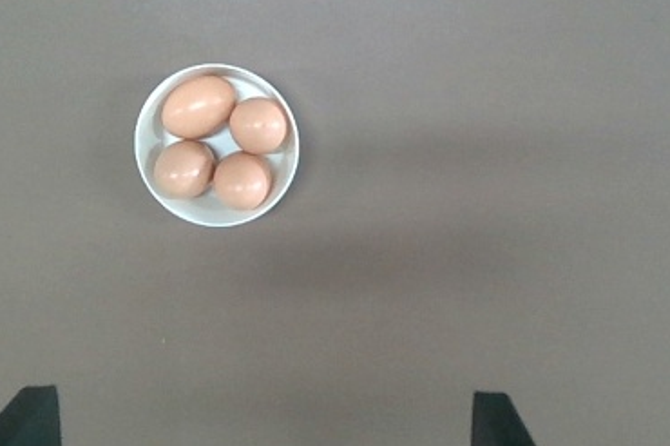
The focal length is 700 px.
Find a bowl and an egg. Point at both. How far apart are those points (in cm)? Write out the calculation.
Bowl: pixel (203, 211), depth ≈ 52.1 cm
Egg: pixel (200, 104), depth ≈ 50.7 cm
Gap across the image ≈ 7.8 cm
Depth gap = 52.1 − 50.7 = 1.4 cm
Distance = √(gap across the image² + depth gap²) = √(7.8² + 1.4²) = 7.9 cm
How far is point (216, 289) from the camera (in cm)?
57.3
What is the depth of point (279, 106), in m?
0.503
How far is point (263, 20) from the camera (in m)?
0.536
